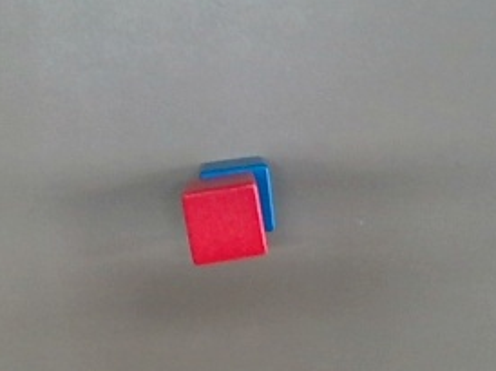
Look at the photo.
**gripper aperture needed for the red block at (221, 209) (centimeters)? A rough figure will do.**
Close to 5 cm.

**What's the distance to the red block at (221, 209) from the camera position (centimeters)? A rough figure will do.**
Estimated at 45 cm.

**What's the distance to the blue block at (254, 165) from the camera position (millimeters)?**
The depth is 505 mm.

